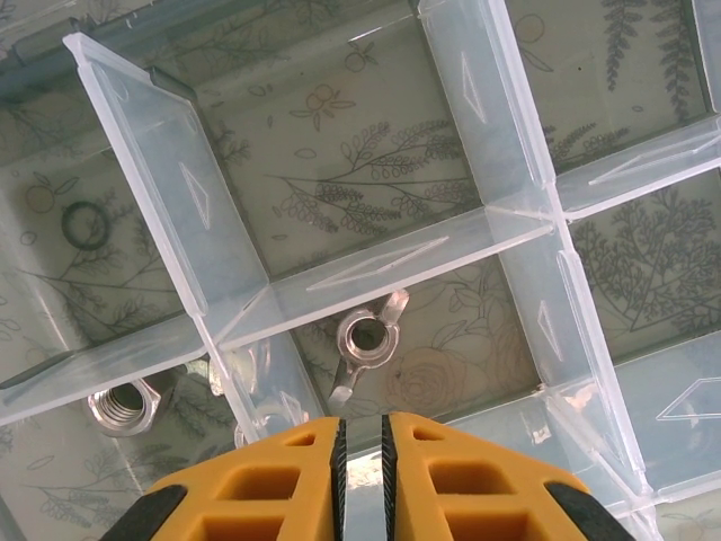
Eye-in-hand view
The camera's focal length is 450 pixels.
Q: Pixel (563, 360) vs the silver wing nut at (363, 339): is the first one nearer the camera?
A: Yes.
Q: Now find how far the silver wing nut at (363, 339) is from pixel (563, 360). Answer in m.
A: Measured in 3D, the distance from pixel (563, 360) to the silver wing nut at (363, 339) is 0.060 m.
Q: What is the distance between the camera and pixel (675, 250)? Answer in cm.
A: In this image, the depth of pixel (675, 250) is roughly 14.1 cm.
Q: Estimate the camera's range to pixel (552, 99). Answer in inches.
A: Pixel (552, 99) has a depth from the camera of 5.3 in.
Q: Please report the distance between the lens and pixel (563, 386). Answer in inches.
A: The depth of pixel (563, 386) is 4.9 in.
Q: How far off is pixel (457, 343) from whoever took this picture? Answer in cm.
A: The range from the camera to pixel (457, 343) is 14.8 cm.
